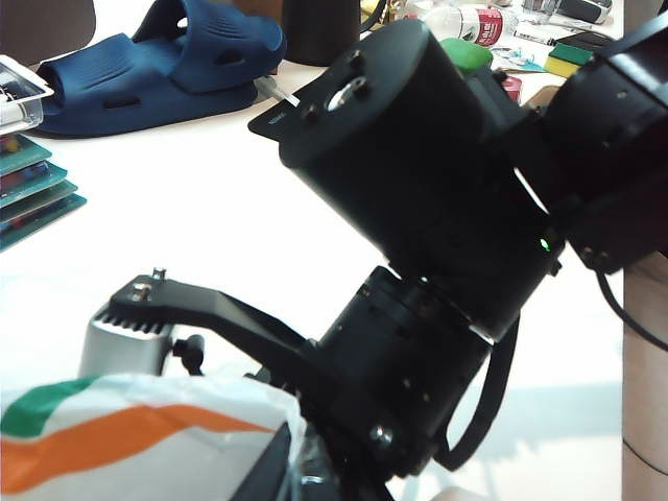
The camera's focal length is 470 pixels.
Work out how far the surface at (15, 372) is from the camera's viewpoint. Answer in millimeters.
296 millimeters.
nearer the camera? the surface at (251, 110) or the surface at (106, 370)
The surface at (106, 370).
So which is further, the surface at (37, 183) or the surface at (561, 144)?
The surface at (37, 183).
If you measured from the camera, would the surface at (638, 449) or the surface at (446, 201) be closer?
The surface at (446, 201).
